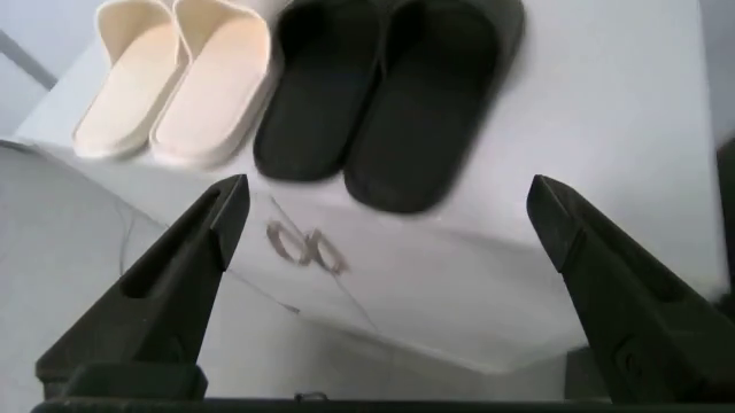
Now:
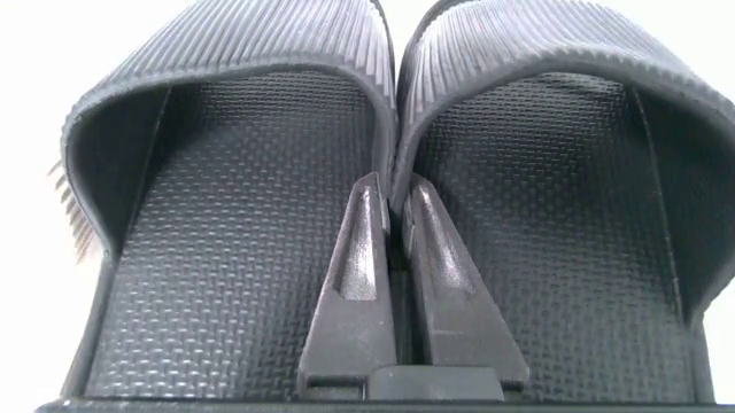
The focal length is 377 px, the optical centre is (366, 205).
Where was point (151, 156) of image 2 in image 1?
[294, 16]
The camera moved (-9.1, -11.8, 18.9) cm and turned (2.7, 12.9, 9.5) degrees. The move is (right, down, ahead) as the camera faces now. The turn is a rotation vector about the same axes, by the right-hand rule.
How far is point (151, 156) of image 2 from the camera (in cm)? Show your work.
In image 1: (294, 16)
Lens distortion: small
Without the rotation = (294, 16) rotated by (-2.7, -12.9, -9.5) degrees = (172, 46)
Disparity in y = 46 − 156 = -110 px
Pixels from centre = 46 − 205 = -159 px
Depth = (focal length × move down − pixels from centre × move ahead) / disparity = (377 × (-11.8) − (-159) × 18.9) / (-110) = (-4448.6 − (-3005.1)) / (-110) = -1443.5 / (-110) = 13.1 cm
